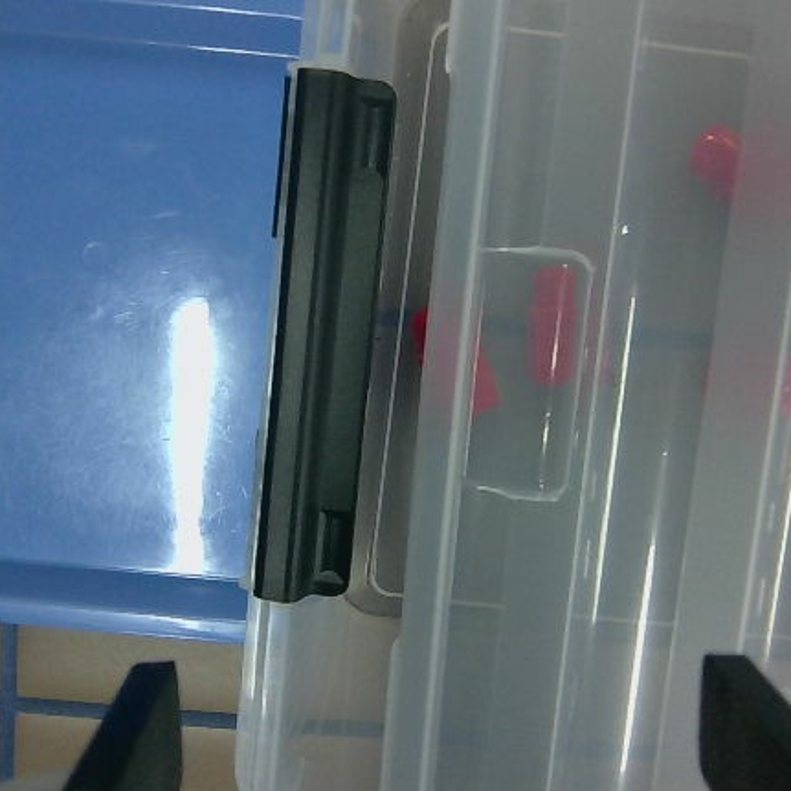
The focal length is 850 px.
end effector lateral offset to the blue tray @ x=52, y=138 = 17.9 cm left.
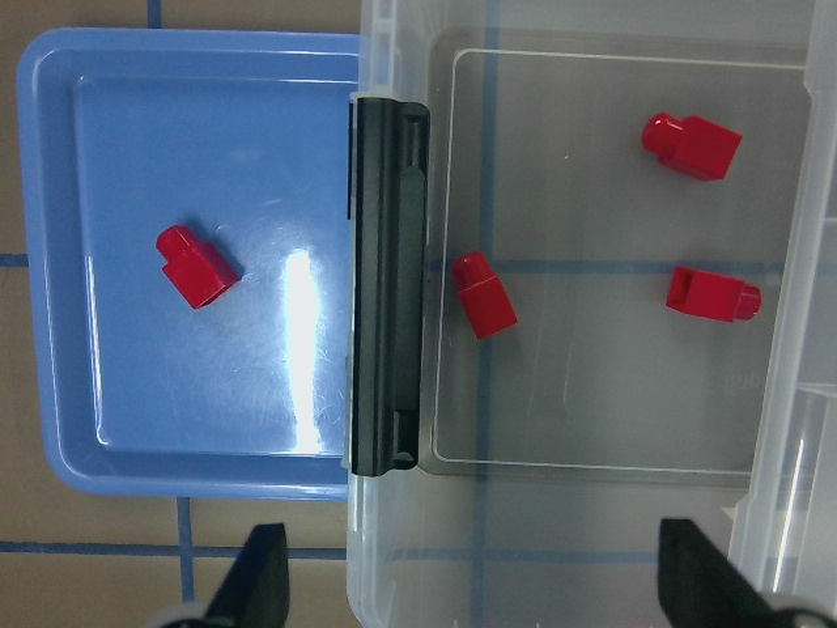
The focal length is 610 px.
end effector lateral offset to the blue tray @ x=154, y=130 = 20.8 cm left.
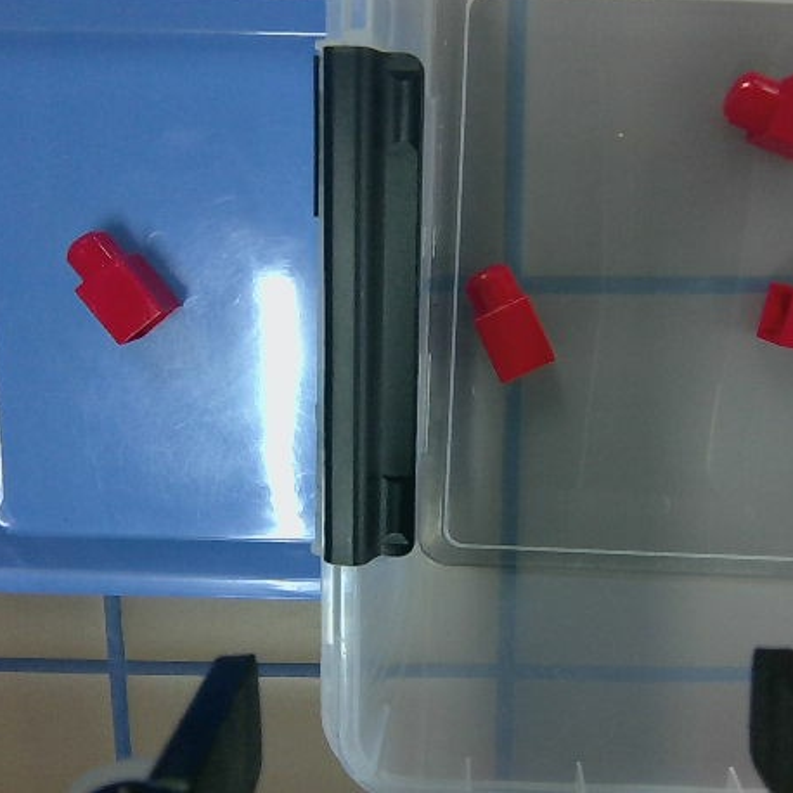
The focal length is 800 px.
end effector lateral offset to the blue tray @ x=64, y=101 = 21.3 cm left.
